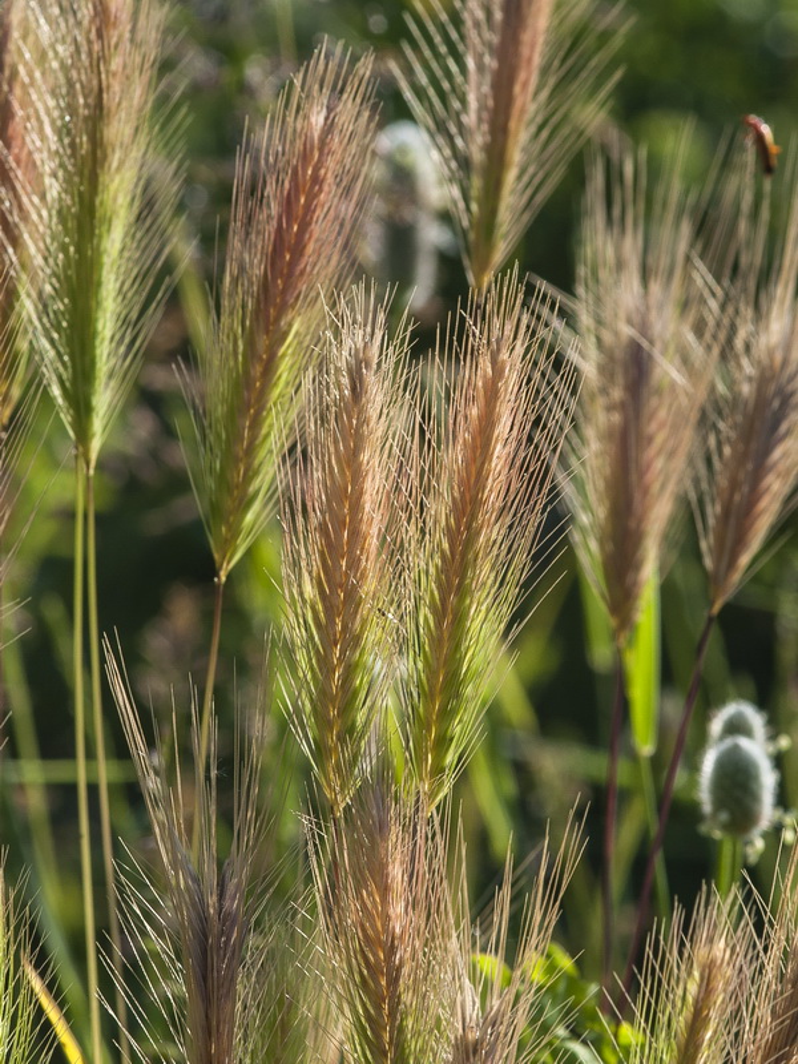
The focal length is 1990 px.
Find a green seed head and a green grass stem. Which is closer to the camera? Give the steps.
Green seed head: pixel (737, 788), depth ≈ 34.1 cm
Green grass stem: pixel (209, 682), depth ≈ 30.3 cm
Depths: 30.3 < 34.1
Answer: green grass stem
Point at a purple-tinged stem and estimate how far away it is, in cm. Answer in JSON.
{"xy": [666, 799], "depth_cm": 34.4}
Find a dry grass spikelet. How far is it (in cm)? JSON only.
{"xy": [478, 519], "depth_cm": 26.3}
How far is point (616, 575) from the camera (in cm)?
33.8
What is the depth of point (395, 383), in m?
0.268
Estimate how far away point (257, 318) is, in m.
0.295
